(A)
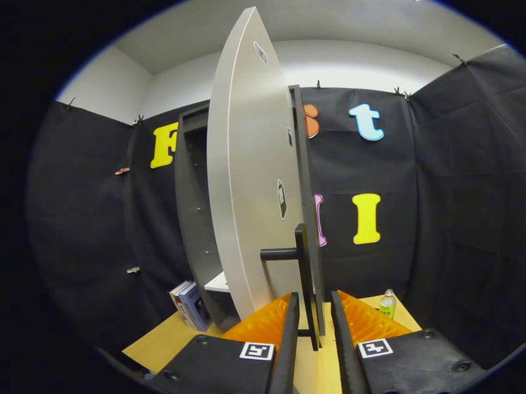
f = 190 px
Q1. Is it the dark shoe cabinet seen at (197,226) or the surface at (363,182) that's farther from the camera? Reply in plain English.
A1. It's the surface at (363,182).

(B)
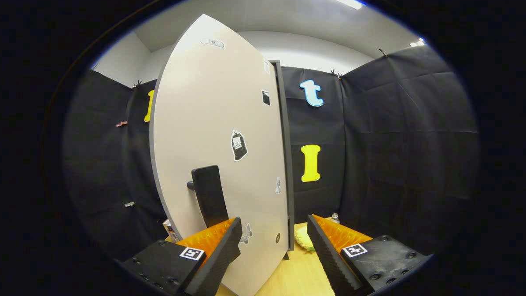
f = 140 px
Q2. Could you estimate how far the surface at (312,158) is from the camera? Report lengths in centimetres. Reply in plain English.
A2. Roughly 97.7 cm from the viewpoint.

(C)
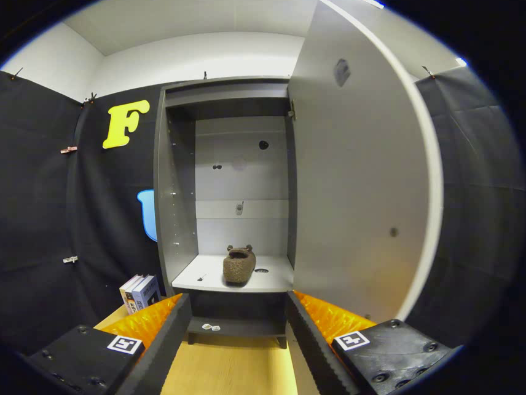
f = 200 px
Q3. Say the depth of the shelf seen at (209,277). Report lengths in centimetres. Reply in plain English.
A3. Estimated at 54.7 cm.

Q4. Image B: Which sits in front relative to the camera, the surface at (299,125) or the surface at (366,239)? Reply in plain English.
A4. Should be the surface at (366,239).

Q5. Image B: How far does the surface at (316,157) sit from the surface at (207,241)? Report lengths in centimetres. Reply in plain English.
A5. roughly 99.6 cm

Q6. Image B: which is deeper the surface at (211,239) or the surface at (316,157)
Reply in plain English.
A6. The surface at (316,157) is the farther one.

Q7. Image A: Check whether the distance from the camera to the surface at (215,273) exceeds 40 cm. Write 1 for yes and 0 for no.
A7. 1

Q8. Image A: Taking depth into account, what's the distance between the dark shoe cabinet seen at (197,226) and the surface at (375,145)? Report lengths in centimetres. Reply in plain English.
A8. approx 94.8 cm

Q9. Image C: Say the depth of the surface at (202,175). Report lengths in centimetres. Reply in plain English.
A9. 77.6 cm, roughly.

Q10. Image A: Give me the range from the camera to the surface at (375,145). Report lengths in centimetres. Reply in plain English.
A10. That's 87.0 cm.

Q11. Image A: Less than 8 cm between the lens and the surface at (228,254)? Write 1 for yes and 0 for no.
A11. 0

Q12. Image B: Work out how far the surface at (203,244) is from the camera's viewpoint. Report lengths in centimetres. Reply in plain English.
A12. 7.6 cm.

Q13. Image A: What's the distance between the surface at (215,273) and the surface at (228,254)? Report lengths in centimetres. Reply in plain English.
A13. My estimate is 57.6 cm.

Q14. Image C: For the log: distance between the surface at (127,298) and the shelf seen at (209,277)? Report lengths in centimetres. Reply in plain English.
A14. Roughly 37.7 cm in a straight line.

